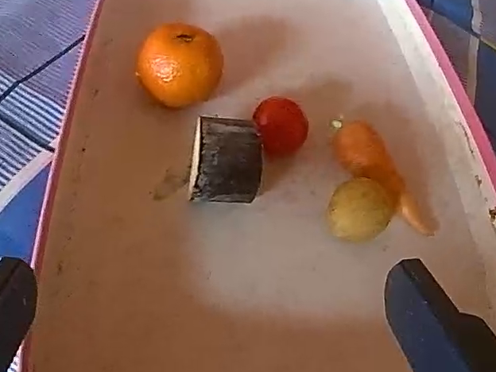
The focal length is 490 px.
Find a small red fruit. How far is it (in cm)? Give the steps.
Pixel: (281, 122)
Edges: (271, 96), (292, 153)
Size in the image = sqrt((292 - 271)^2 + (153 - 96)^2) = 61 px
Physical size: about 2.6 cm
Depth = focal length * physical size / size in the image = 490 * 2.6 / 61 = 20.9 cm
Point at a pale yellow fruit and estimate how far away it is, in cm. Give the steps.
Pixel: (361, 208)
Edges: (345, 240), (374, 180)
Size in the image = sqrt((374 - 345)^2 + (240 - 180)^2) = 67 px
Physical size: about 2.6 cm
Depth = focal length * physical size / size in the image = 490 * 2.6 / 67 = 19.0 cm
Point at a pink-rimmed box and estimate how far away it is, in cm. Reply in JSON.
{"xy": [193, 330], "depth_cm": 16.0}
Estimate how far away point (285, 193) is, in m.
0.205
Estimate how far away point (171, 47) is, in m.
0.209
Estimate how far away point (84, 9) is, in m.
0.276
